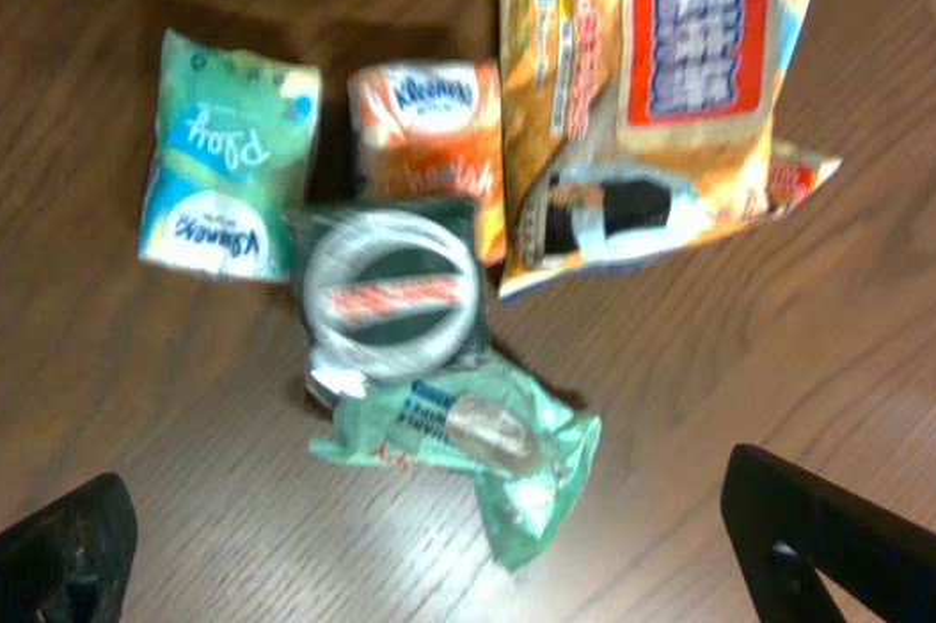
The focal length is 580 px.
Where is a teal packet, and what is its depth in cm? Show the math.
Pixel: (237, 102)
Edge pixels: (217, 275), (243, 53)
Size in the image = √((243 − 217)² + (275 − 53)²) = 224 px
Physical size ≈ 7.3 cm
Depth = focal length × physical size ÷ size in the image = 580 × 7.3 ÷ 224 = 18.9 cm
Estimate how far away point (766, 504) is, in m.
0.083
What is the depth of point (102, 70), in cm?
19.9
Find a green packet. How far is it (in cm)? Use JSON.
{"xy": [478, 421], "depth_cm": 22.1}
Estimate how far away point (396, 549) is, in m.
0.261
